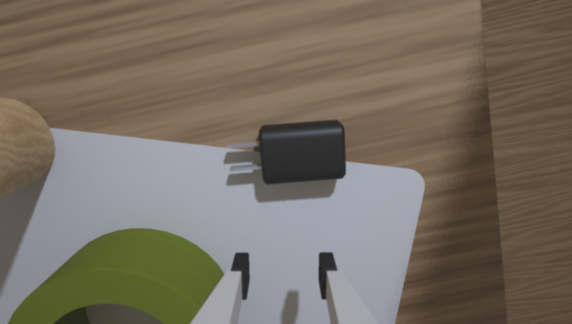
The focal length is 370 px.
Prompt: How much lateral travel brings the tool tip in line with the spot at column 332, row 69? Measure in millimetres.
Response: Maybe 27 millimetres to the right.

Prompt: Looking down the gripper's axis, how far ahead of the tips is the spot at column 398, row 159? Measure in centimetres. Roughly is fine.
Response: 5 centimetres from the fingertips.

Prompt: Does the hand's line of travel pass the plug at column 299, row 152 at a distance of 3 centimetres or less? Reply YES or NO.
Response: NO.

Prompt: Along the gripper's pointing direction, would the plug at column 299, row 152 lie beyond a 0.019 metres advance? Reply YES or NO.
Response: YES.

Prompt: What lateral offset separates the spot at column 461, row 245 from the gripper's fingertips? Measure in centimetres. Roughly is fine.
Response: From here, 11 centimetres to the right.

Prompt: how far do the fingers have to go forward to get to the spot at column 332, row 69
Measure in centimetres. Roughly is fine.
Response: Approximately 5 centimetres.

